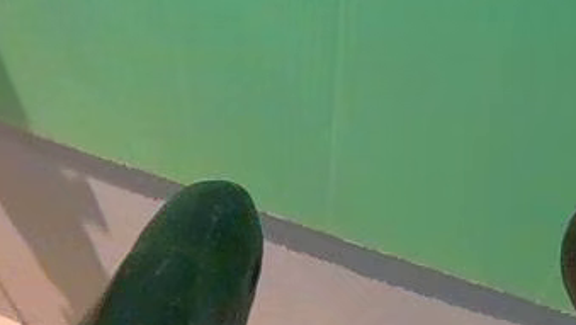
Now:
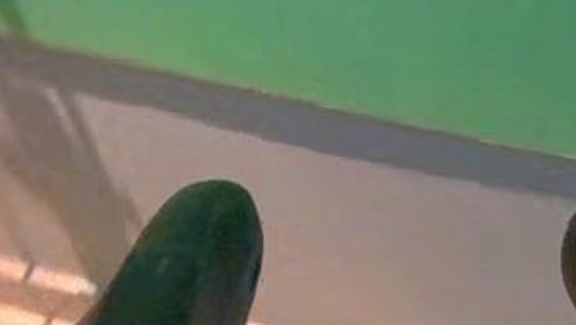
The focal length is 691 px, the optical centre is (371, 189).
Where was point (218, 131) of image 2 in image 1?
hidden
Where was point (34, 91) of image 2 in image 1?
[37, 176]
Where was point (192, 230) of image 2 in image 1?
on the gripper
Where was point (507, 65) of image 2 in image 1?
out of view
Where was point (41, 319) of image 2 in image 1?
out of view
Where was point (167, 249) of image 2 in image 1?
on the gripper
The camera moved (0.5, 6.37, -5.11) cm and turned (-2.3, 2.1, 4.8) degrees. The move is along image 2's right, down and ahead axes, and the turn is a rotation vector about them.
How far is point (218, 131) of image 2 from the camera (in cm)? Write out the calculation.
Match in image 1: hidden, so can't triangulate
Depth ≈ 47.9 cm
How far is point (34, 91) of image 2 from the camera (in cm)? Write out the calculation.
Match in image 1: (37, 176)
Lens distortion: small
Corrected for the turn = (37, 176) rotated by (2.3, -2.1, -4.8) degrees = (4, 177)
Shift in y = 177 − 91 = 86 px
Pixels from centre = 177 − 189 = -12 px
Depth = (focal length × move down − pixels from centre × move ahead) ÷ shift = (691 × 6.37 − (-12) × (-5.11)) ÷ 86 = (4401.67 − 61.32) ÷ 86 = 4340.35 ÷ 86 = 50.5 cm
